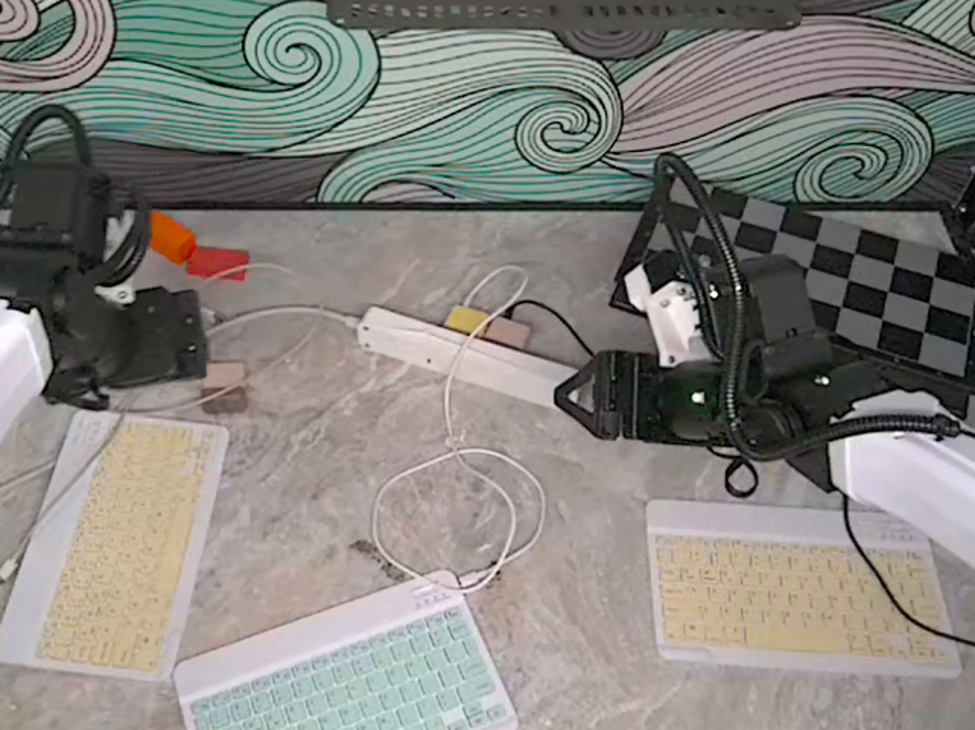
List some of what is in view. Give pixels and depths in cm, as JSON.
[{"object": "black checkered board", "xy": [904, 298], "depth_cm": 110.8}]
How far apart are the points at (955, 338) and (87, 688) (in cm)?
85.9
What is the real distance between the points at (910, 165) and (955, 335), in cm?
26.1
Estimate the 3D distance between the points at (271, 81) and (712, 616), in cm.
67.7
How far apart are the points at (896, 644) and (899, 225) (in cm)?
51.1
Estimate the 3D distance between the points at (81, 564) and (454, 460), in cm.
34.2
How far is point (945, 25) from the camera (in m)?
1.106
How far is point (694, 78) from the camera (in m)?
1.159
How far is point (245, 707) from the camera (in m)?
0.879
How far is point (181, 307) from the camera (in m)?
0.824
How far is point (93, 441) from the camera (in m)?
1.023
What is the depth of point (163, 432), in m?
1.040
